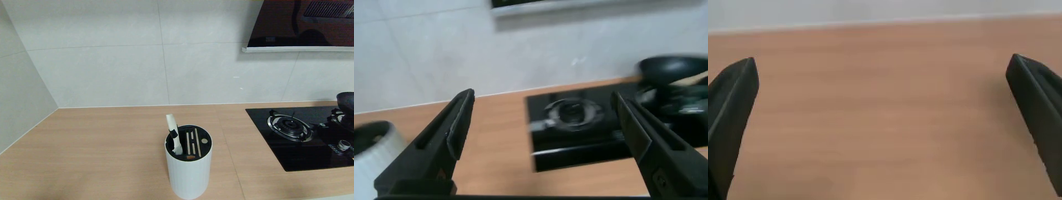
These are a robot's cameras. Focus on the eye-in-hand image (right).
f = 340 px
which one closer to camera, the point at 916,27 or the point at 919,167?
(a) the point at 919,167
(b) the point at 916,27
=> (a)
At what distance from the camera does the point at 898,195 appear?
(a) 187 cm
(b) 93 cm
(c) 23 cm
(d) 46 cm
=> (d)
Estimate the extra distance from the camera to the point at 985,83 compared with the point at 808,196.
(a) 7 cm
(b) 9 cm
(c) 19 cm
(d) 13 cm
=> (c)
Say the depth of the point at 830,57.
(a) 73 cm
(b) 106 cm
=> (a)
